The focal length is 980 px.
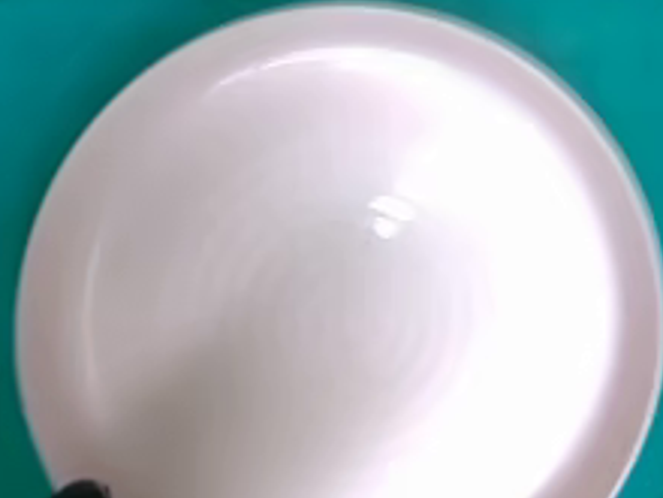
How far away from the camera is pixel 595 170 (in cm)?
28.3

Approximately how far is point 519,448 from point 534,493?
1.4 cm

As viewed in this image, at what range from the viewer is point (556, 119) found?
28.2 centimetres

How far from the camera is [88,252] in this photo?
28.7 cm

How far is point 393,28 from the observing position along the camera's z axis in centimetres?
27.7

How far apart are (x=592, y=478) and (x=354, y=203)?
10.8cm

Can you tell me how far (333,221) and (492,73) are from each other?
6.4 cm

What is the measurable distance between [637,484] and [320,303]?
0.116 m

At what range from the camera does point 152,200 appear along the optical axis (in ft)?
0.946

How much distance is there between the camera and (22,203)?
29.6 centimetres

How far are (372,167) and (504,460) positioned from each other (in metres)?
0.098

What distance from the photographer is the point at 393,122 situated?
28.9cm

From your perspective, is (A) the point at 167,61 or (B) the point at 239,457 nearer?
(A) the point at 167,61

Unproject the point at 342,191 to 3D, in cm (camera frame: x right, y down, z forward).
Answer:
(0.3, -1.7, 29.3)

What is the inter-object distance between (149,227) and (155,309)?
2.4cm

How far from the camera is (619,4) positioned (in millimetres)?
294

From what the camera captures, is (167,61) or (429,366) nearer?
(167,61)

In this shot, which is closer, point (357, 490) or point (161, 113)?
point (161, 113)

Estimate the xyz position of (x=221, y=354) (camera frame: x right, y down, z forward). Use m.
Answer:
(-0.032, 0.031, 0.297)

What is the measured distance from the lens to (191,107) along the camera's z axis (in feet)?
0.923

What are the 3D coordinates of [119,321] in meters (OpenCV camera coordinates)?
(-0.062, 0.021, 0.293)
